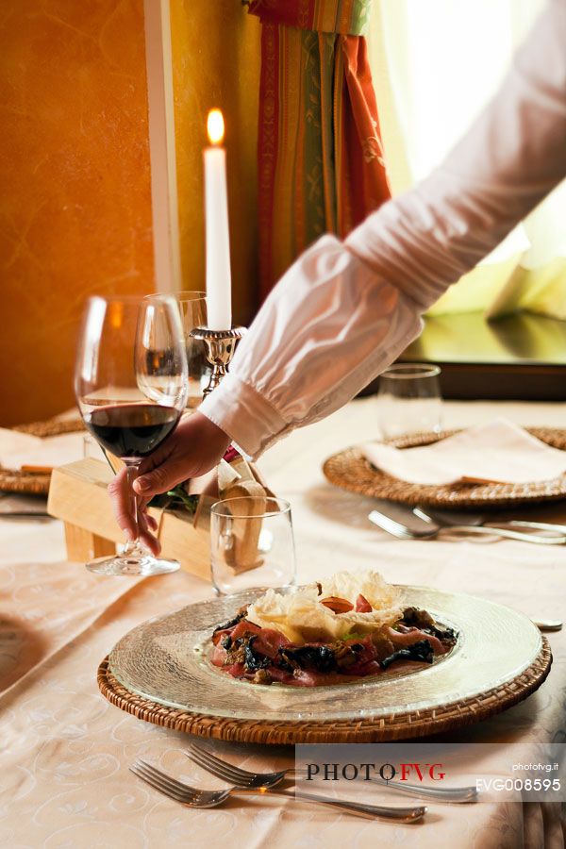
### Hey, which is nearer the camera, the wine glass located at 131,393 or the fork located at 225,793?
The fork.

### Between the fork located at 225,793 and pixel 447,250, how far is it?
~42.8 centimeters.

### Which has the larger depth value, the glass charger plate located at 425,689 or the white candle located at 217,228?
The white candle.

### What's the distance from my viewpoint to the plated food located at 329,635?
~114.2 centimeters.

